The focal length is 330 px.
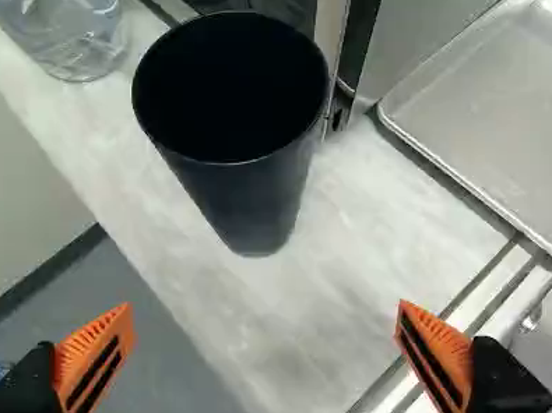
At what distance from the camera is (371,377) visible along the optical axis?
0.772 ft

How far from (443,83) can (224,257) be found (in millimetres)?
270

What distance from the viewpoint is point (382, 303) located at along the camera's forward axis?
10.06 inches

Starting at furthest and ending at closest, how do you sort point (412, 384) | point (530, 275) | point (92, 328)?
point (530, 275), point (412, 384), point (92, 328)

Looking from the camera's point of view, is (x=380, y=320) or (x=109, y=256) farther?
(x=109, y=256)

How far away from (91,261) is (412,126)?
107.1 centimetres

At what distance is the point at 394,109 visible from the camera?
12.82 inches

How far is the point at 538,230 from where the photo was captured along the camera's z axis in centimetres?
26.6

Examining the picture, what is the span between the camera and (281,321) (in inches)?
10.02

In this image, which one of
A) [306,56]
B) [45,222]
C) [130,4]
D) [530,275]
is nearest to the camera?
[306,56]

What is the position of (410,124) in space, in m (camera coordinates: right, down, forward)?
(0.124, -0.075, 0.318)

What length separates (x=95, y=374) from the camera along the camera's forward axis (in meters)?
0.13

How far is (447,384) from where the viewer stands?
0.13 m

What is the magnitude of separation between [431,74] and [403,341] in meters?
0.27

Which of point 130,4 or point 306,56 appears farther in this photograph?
point 130,4

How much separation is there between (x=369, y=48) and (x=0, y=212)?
1070mm

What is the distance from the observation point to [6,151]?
2.606 ft

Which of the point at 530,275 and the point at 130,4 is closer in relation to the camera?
the point at 530,275

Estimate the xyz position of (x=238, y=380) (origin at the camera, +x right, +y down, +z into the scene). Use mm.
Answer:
(-29, 134, 242)

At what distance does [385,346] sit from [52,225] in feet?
3.77

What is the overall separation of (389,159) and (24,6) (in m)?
0.34

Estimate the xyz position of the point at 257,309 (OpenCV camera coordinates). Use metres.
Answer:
(-0.015, 0.083, 0.260)

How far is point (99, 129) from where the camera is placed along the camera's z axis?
33.6 cm
